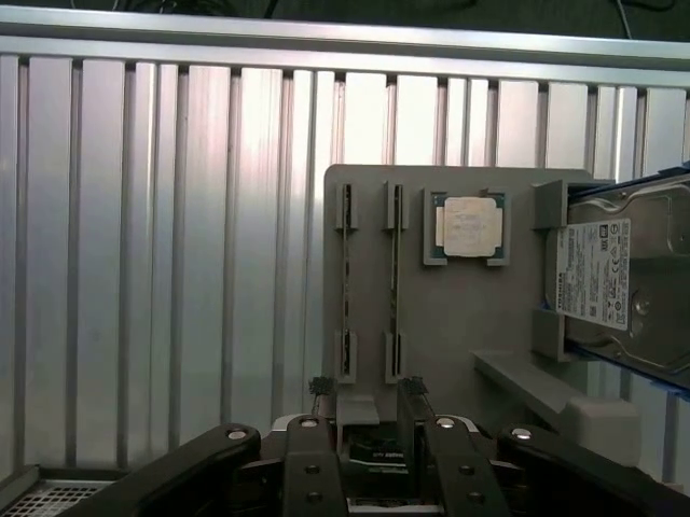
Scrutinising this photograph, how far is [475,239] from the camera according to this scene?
0.31 metres

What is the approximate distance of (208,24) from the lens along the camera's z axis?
12.71 inches

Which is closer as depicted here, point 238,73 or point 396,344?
point 396,344

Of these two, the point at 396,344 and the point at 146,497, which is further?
the point at 396,344

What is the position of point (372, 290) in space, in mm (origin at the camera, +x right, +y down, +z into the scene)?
(22, 20, 322)

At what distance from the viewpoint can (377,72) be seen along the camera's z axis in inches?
12.97

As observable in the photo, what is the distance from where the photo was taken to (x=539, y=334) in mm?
315

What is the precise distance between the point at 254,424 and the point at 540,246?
0.860 ft

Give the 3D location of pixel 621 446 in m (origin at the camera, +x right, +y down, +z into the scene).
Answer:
(0.126, 0.083, 0.190)

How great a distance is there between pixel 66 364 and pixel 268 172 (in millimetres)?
218

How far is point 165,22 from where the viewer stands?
32.2cm

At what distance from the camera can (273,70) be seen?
0.33 meters

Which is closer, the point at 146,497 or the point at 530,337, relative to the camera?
the point at 146,497

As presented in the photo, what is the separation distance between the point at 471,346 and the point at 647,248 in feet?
0.47

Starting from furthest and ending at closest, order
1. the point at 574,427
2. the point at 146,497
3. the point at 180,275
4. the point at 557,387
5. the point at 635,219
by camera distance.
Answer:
1. the point at 180,275
2. the point at 557,387
3. the point at 635,219
4. the point at 574,427
5. the point at 146,497

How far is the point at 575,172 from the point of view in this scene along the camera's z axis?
1.075 ft

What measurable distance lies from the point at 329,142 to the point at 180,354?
0.663 ft

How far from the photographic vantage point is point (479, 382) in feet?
1.07

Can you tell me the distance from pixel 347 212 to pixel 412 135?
8.5 centimetres

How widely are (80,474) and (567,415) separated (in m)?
0.34

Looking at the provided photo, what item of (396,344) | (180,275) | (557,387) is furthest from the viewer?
(180,275)

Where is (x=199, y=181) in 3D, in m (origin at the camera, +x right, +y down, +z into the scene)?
(-0.111, -0.064, 0.328)

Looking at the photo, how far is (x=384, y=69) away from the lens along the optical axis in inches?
12.89
